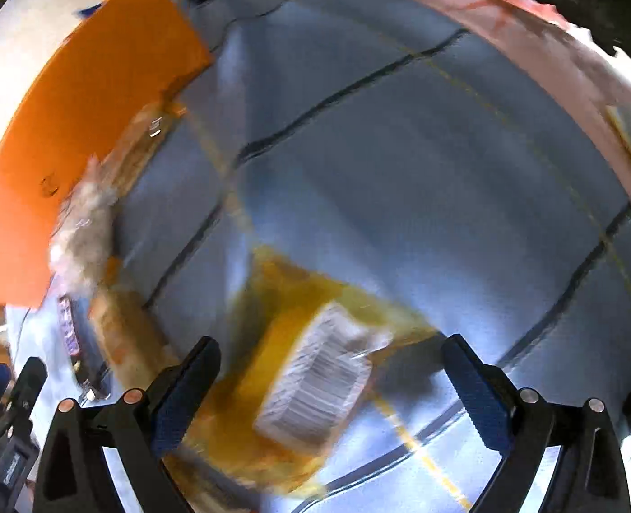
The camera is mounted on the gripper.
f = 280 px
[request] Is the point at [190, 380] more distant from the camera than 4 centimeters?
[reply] Yes
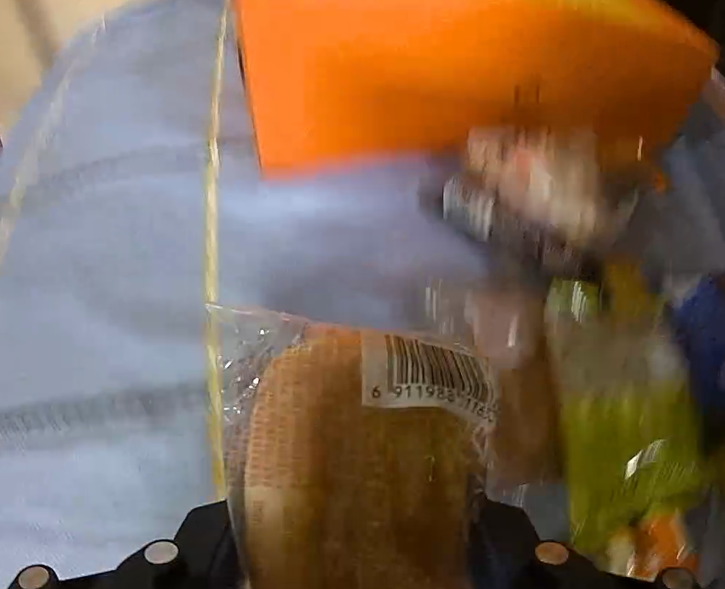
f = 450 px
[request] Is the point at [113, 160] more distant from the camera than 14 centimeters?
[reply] Yes
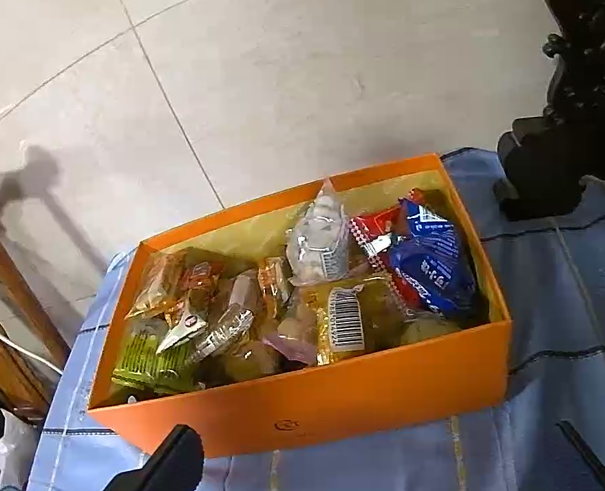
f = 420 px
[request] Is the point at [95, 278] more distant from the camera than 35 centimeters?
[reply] Yes
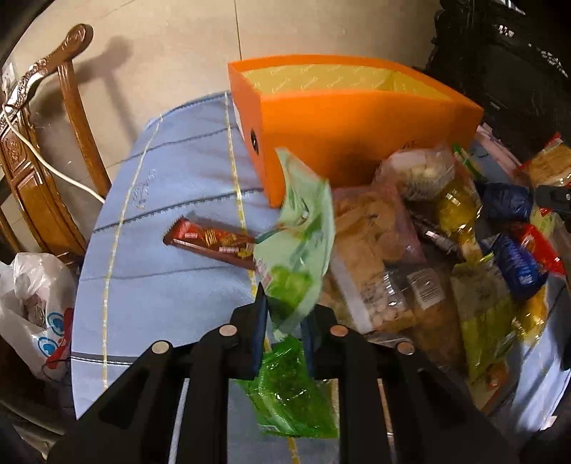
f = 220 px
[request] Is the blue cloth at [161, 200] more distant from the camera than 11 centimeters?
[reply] Yes
